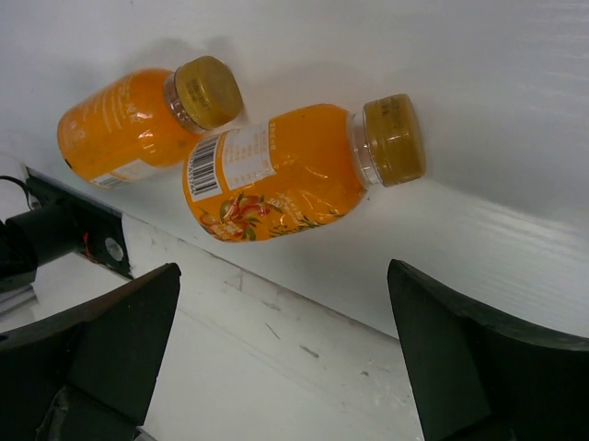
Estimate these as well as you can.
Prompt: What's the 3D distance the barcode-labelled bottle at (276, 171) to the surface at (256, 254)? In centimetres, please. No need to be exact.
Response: 13 centimetres

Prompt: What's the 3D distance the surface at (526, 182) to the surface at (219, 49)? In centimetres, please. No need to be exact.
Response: 19 centimetres

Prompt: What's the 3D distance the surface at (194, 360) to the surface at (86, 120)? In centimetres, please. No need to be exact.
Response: 30 centimetres

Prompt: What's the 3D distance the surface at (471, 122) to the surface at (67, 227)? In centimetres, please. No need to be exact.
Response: 42 centimetres

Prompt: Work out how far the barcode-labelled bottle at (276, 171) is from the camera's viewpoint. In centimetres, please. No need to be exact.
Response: 16 centimetres

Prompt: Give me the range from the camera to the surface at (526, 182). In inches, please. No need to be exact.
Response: 6 inches

